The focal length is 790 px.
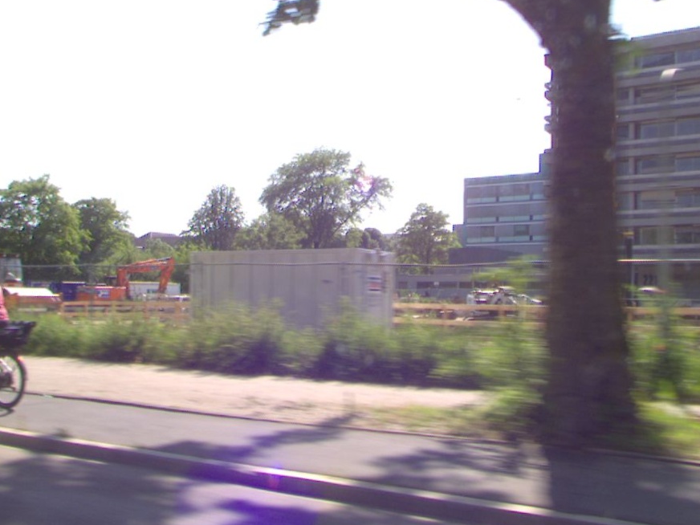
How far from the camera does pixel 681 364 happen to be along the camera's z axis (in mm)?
11203

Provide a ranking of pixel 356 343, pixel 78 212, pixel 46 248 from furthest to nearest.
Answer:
pixel 78 212 > pixel 46 248 > pixel 356 343

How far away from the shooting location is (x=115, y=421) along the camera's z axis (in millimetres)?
8722

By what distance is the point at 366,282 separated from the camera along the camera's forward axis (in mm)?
22397

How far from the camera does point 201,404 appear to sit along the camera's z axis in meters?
9.83

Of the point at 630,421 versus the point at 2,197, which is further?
the point at 2,197

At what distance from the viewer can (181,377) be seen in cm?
1245

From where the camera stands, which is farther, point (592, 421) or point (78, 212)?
point (78, 212)

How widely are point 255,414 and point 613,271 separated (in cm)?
422

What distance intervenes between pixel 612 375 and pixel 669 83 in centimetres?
592

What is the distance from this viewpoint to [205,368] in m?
13.9

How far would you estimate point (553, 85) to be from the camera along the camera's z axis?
27.1ft

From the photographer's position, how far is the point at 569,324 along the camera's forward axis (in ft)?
25.8

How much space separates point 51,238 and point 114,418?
60.2 m

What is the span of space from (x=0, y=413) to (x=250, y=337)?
528cm

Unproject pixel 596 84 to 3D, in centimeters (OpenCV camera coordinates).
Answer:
(247, -171, 806)

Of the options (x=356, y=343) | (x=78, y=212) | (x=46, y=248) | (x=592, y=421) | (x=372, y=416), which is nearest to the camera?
(x=592, y=421)

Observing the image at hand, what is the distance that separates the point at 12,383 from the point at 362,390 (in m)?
4.71

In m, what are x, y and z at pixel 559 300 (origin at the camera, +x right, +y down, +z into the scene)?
(2.09, 0.37, 8.02)

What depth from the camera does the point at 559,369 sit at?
25.8ft

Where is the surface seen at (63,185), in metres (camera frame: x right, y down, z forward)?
(-22.89, -5.90, 61.86)

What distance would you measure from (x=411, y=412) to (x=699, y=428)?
2.99 m

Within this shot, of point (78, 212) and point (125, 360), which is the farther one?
point (78, 212)
